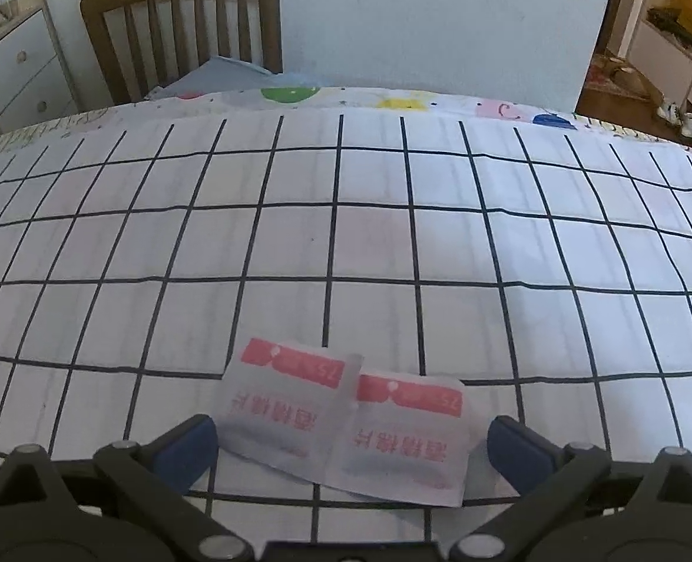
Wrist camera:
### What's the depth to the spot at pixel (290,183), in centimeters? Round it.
I'd estimate 23 centimeters.

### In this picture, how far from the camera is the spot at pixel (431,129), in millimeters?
259 millimeters from the camera.

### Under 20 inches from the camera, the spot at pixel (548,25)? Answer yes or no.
no

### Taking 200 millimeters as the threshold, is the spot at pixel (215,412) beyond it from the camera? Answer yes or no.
no

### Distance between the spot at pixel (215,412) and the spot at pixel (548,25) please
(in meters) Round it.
Straight line: 1.05 meters.

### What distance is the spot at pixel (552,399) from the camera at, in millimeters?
154 millimeters.

